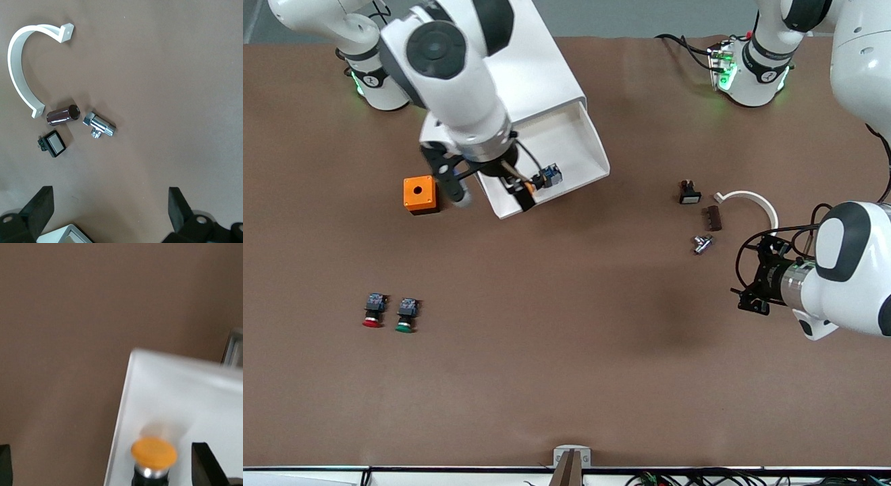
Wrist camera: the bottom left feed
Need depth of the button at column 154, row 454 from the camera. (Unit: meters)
The camera is 0.258 m from the button at column 154, row 454.

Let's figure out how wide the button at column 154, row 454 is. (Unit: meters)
The button at column 154, row 454: about 0.027 m.

